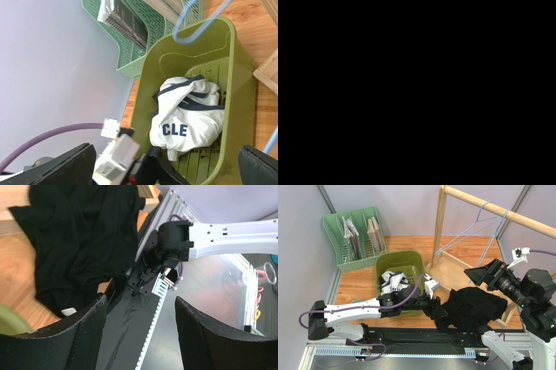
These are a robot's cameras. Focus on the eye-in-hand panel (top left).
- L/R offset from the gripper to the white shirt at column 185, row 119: right by 4.7 cm
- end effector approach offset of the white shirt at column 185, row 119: 28.5 cm
